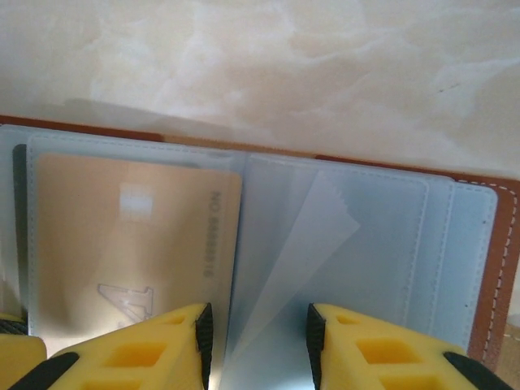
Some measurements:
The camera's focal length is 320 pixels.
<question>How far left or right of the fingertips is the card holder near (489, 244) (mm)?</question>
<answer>58 millimeters to the right</answer>
